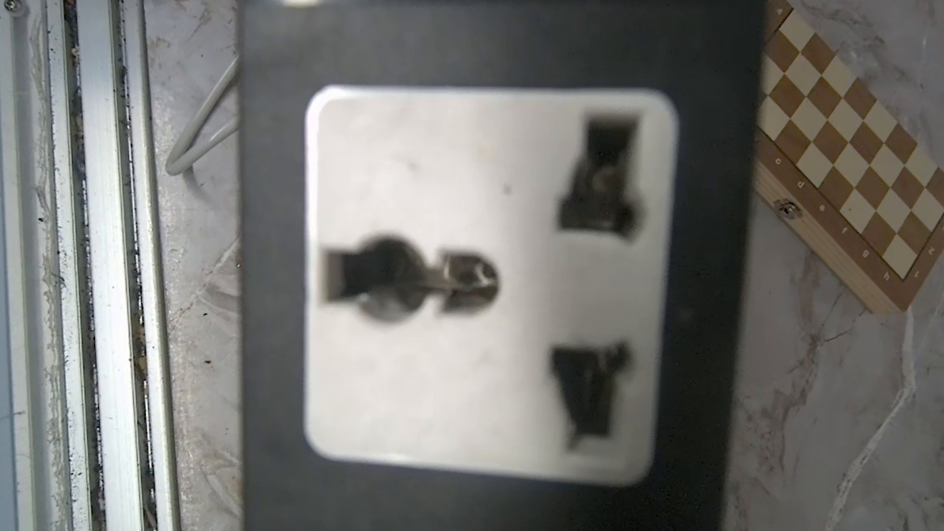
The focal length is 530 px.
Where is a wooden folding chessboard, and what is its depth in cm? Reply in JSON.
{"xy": [845, 173], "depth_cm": 43.6}
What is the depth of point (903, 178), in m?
0.447
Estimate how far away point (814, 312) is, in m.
0.451
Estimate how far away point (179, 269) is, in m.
0.364
